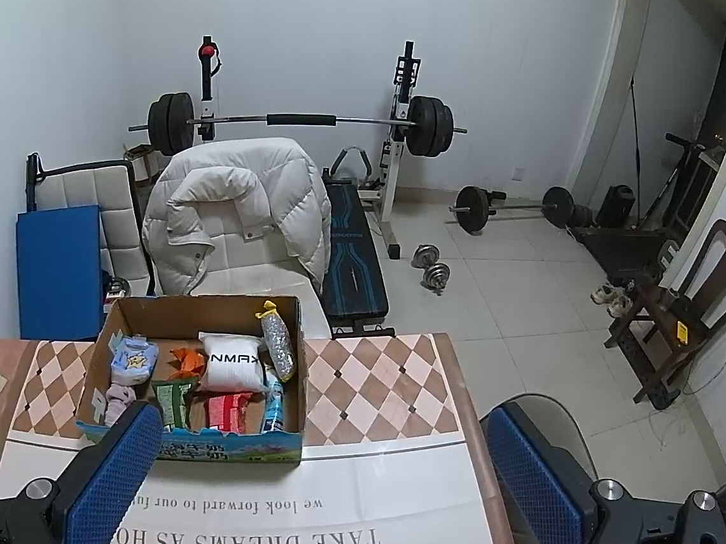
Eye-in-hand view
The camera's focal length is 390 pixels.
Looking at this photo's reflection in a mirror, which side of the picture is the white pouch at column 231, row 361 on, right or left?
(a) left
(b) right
(b)
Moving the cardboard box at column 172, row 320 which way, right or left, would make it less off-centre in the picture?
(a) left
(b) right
(b)
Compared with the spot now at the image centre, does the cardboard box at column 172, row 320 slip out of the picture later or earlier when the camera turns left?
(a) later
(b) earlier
(a)
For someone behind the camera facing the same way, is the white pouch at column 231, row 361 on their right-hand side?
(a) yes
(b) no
(b)
